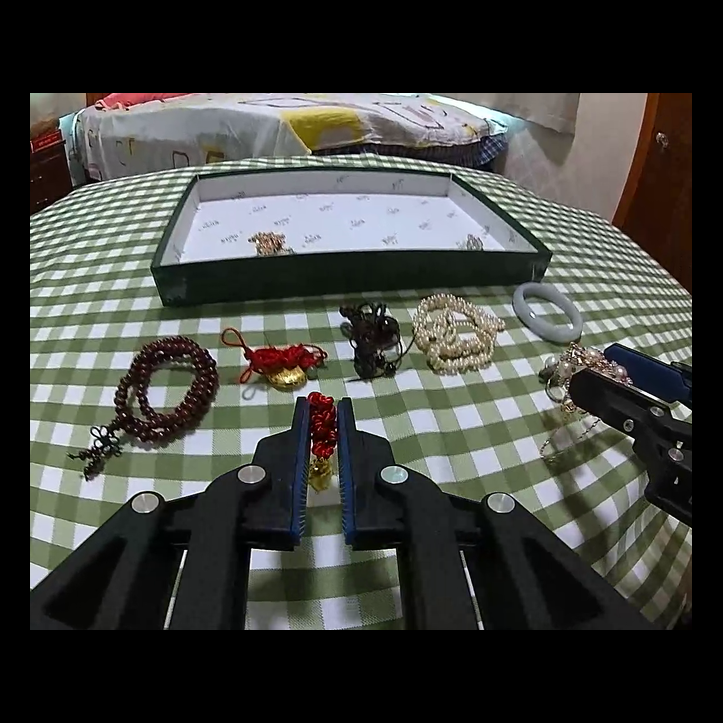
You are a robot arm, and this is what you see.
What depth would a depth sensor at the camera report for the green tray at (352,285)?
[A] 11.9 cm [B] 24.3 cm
B
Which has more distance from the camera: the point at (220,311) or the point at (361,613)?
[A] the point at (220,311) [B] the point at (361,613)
A
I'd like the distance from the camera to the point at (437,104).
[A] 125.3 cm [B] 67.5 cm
A
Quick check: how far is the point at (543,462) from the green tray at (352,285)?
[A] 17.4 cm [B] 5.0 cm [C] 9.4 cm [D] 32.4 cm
A
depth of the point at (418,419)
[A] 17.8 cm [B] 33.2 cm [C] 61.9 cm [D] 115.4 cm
A
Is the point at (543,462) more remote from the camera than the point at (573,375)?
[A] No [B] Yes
B
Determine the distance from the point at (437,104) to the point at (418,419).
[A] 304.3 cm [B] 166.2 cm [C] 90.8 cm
B
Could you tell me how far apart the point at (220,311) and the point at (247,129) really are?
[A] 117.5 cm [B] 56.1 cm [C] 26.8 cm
B
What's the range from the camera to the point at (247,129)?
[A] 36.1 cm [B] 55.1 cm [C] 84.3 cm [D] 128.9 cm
B
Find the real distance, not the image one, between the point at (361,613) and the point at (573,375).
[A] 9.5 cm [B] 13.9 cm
B
